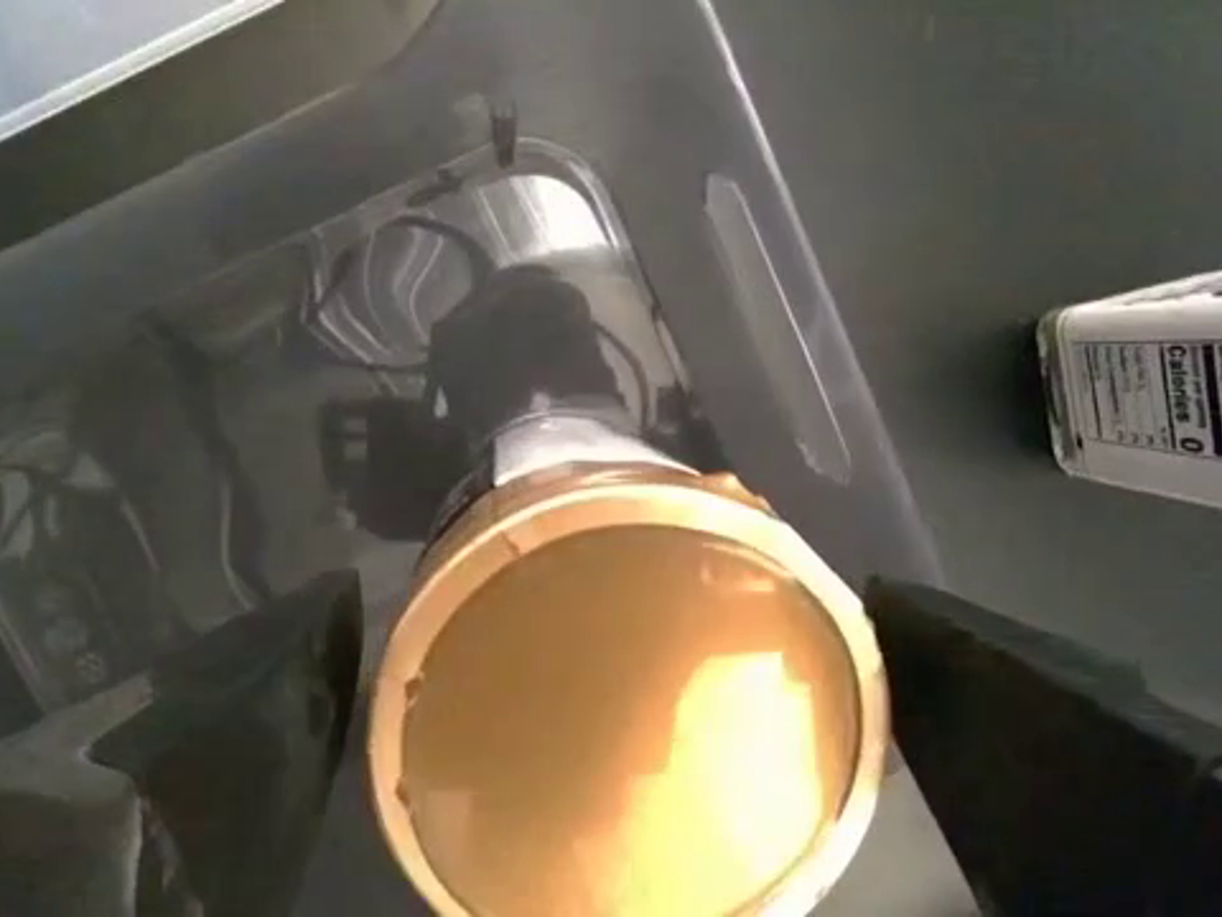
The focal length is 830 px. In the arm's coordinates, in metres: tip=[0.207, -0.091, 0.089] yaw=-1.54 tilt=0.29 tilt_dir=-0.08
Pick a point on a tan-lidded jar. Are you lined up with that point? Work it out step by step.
Tan-lidded jar: pixel (612, 689)
Going straight down, the gripper lands at: (619, 602)
Error right in the image ≈ -0.004 m
Error up in the image ≈ -0.003 m
Image right, in the arm's axes = (cos(yaw), sin(yaw)) = (cos(-1.54), sin(-1.54)) = (0.031, -1.000)
Image up, in the arm's axes = (-sin(yaw), cos(yaw)) = (1.000, 0.031)
Move = error right * image right + error up * image up = -0.004 * (0.031, -1.000) + (-0.003) * (1.000, 0.031) = (-0.003, 0.004) m
Target = tip + move = (0.207, -0.091) + (-0.003, 0.004) = (0.204, -0.087) m
Length of the move = sqrt((-0.003)^2 + 0.004^2) = 0.005 m
Lined up (within 0.02 m)? 0.005 < 0.02, so yes
